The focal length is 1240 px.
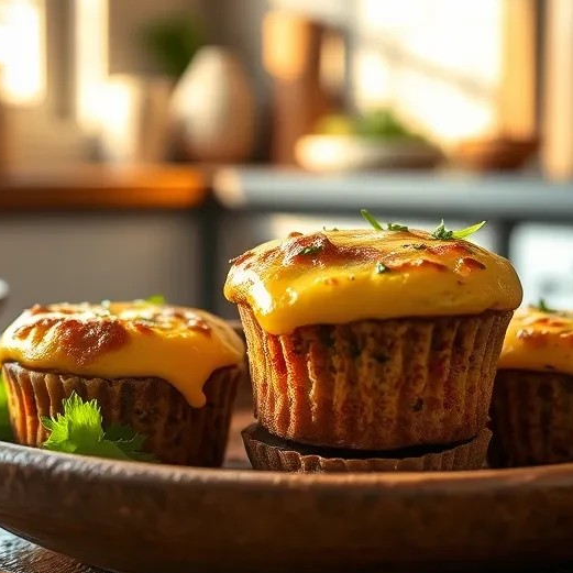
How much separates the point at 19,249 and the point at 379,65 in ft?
4.08

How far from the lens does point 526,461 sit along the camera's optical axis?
2.41ft

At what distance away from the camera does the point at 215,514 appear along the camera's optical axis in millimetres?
446

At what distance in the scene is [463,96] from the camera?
11.2ft

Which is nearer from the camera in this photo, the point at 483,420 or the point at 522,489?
the point at 522,489

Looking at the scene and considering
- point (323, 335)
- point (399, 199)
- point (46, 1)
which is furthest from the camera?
point (46, 1)

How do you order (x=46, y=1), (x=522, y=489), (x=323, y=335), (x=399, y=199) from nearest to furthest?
(x=522, y=489) → (x=323, y=335) → (x=399, y=199) → (x=46, y=1)

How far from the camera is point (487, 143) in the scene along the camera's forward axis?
2782 mm

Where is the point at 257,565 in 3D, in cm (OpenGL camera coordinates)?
(-1, -10, -46)

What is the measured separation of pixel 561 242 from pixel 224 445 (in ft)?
5.99

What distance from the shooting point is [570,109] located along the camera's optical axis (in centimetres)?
288

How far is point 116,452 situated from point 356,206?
2.33 m

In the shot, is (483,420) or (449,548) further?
(483,420)

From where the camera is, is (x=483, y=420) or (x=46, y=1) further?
(x=46, y=1)

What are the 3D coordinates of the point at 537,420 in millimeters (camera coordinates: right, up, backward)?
(146, -78, -719)

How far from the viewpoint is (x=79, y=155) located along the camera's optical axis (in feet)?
12.8

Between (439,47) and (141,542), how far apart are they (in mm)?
3117

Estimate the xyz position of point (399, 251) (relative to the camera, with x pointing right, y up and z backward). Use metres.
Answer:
(0.06, 0.02, -0.65)

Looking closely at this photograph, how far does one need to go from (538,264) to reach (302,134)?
1272 mm

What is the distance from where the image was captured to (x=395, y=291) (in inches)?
24.3

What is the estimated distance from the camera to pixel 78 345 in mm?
672

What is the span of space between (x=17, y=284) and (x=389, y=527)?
8.53 feet

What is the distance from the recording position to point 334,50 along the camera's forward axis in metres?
3.69
